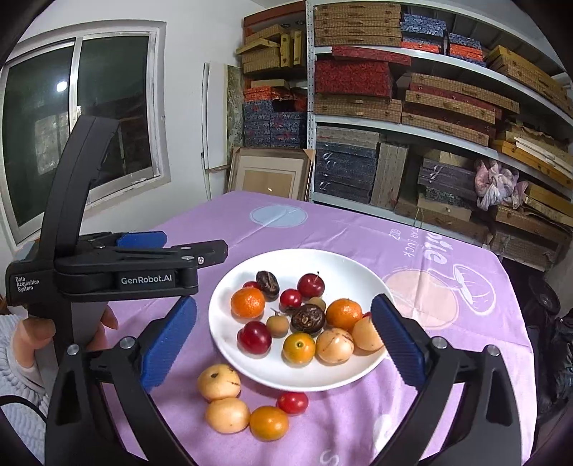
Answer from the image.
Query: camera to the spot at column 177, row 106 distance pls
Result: approximately 45 in
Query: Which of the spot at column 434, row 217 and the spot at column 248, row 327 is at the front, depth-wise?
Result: the spot at column 248, row 327
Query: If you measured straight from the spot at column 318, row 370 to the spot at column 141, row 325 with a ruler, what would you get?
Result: approximately 10 in
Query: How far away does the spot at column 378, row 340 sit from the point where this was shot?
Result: approximately 8 in
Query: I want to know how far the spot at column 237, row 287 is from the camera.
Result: approximately 13 in
